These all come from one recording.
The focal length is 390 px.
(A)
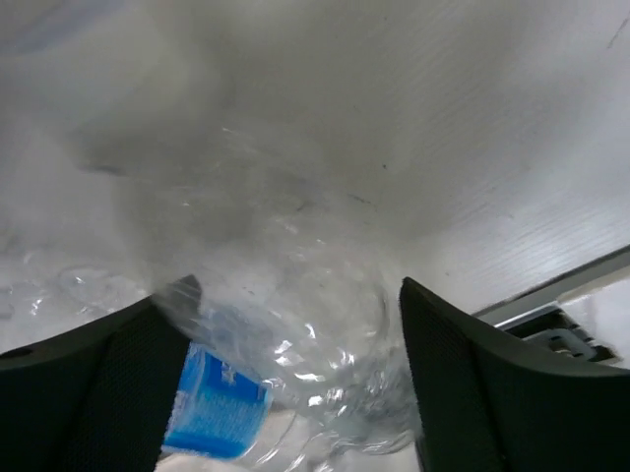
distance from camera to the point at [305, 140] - 128 millimeters
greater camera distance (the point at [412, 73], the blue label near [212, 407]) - The blue label near [212, 407]
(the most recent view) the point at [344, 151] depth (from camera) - 132 millimeters
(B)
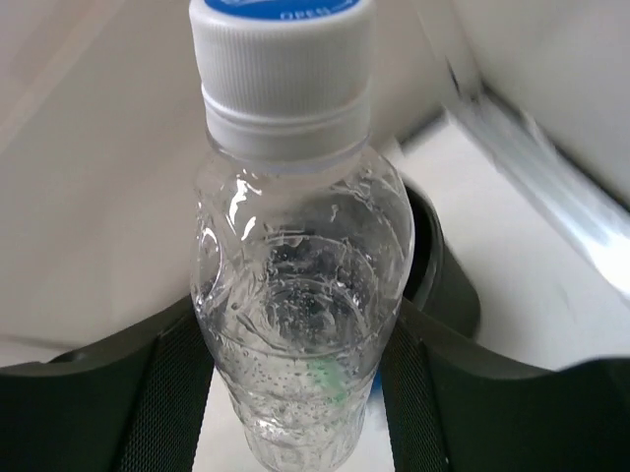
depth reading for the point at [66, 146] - 634 millimeters
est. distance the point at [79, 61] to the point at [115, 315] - 677 millimeters
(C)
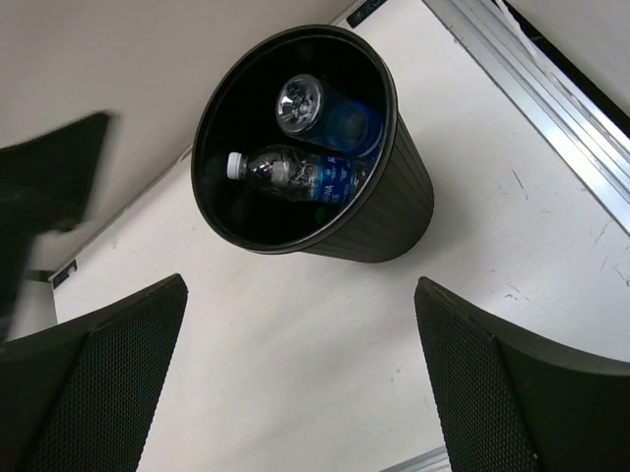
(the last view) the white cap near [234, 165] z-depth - 453 millimeters
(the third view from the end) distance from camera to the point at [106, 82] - 109 millimeters
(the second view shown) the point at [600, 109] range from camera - 476 millimeters
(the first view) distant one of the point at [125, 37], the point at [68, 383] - The point at [125, 37]
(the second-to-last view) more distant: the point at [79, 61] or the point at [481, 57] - The point at [481, 57]
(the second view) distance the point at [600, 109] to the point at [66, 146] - 787 millimeters
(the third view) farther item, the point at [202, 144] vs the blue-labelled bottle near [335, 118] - The point at [202, 144]
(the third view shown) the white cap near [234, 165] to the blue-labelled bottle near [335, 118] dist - 138 millimeters
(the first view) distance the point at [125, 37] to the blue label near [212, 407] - 144 millimeters
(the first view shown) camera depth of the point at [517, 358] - 74 millimeters
